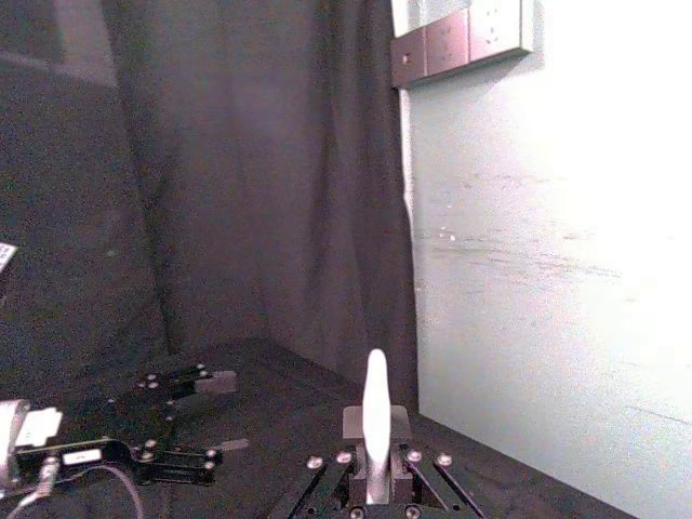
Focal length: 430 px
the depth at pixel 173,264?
It's roughly 76.7 cm from the lens.
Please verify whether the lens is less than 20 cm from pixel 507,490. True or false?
false
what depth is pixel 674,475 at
Somewhere near 59.4 cm.
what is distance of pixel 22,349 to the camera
It's about 65.7 cm away.
